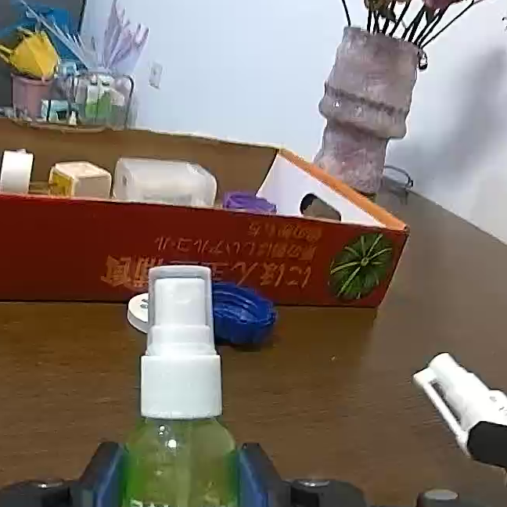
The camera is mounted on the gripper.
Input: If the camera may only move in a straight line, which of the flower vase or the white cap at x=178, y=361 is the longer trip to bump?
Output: the flower vase
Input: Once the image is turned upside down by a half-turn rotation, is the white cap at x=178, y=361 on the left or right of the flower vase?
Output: right
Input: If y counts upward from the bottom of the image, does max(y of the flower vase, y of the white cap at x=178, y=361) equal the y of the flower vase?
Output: yes
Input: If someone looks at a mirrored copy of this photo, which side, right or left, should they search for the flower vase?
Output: left
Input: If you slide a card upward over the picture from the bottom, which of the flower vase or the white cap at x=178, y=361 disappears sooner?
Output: the white cap
